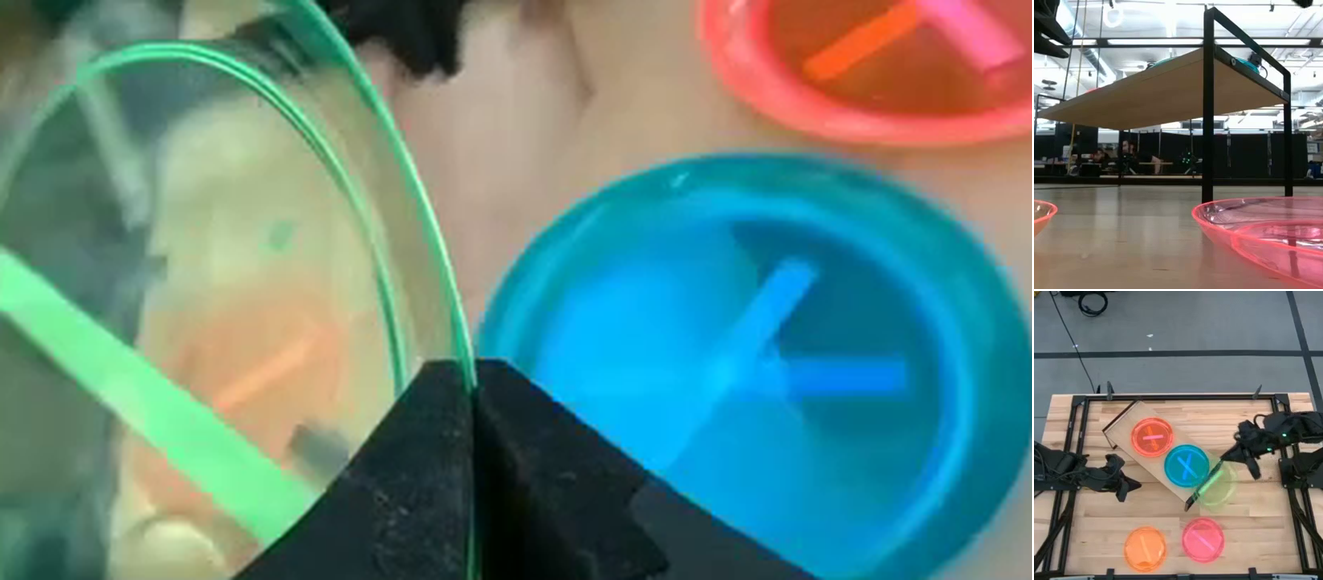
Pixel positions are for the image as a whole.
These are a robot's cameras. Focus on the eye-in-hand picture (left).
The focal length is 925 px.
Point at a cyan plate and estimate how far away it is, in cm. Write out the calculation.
Position in the image: (764, 360)
Edge pixels: (587, 202), (1013, 486)
Apparent size = √((1013 − 587)² + (486 − 202)²) = 512 px
Physical size ≈ 15.1 cm
Depth = focal length × physical size / apparent size = 925 × 15.1 / 512 = 27.3 cm
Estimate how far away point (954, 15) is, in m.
0.330
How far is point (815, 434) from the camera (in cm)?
26.3
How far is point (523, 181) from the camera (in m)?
0.561
